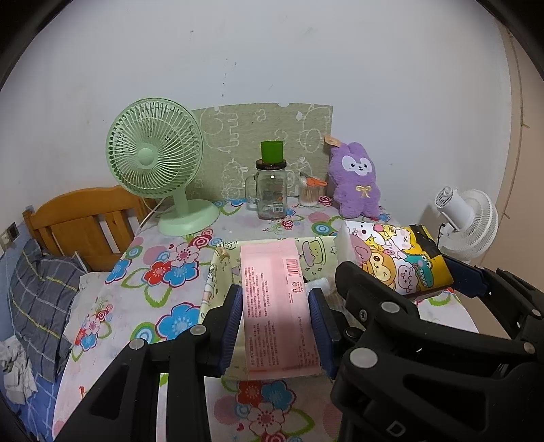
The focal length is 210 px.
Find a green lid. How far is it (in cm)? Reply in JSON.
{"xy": [271, 149], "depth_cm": 43.5}
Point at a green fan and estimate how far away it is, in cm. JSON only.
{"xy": [153, 143], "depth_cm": 30.7}
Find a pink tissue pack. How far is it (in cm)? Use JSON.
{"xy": [280, 341], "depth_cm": 10.3}
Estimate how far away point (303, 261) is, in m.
0.29
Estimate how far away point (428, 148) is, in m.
0.56
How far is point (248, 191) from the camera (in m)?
0.62
